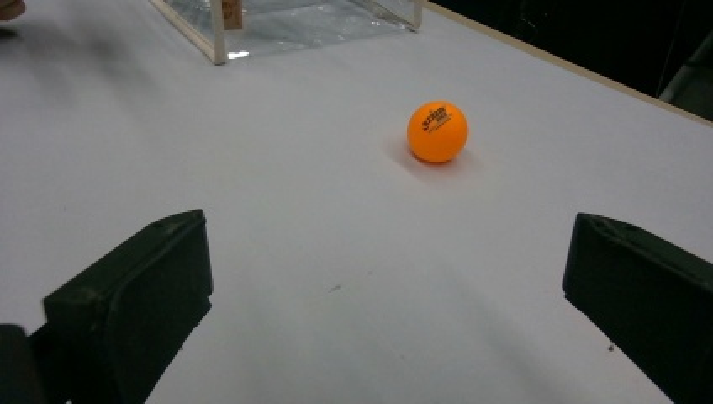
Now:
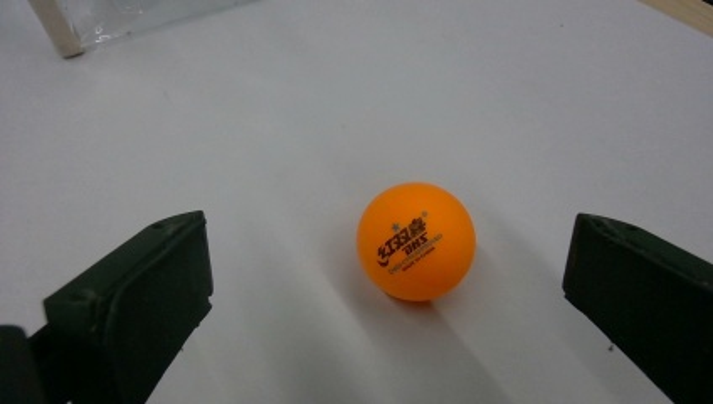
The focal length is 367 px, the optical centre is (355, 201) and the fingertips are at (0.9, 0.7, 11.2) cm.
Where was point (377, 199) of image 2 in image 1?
[417, 110]
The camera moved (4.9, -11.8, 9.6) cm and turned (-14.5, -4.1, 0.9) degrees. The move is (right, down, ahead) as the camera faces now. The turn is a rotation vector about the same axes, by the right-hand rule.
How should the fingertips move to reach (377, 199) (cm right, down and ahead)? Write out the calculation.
Same point in image 1: (417, 110)
Lens distortion: small
Corrected for the turn = (417, 110) rotated by (14.5, 4.1, -0.9) degrees = (450, -1)
Disparity in y = -1 - 199 = -200 px
Pixels from centre = -1 - 201 = -202 px
Depth = (focal length * move down - pixels from centre * move ahead) / disparity = (367 * (-11.8) - (-202) * 9.6) / (-200) = (-4330.6 - (-1939.2)) / (-200) = -2391.4 / (-200) = 12.0 cm
Right of the camera = (x - centre x) * depth / focal length = (377 - 355) * 12.0 / 367 = 0.7 cm
Down from the camera = (y - centre y) * depth / focal length = (199 - 201) * 12.0 / 367 = -0.1 cm
Offset = (right, down, depth) - fingertips = (0.7, -0.1, 12.0) - (0.9, 0.7, 11.2) = (-0.2, -0.8, 0.8) cm
If I closed now, would that point be between the fingertips? maybe
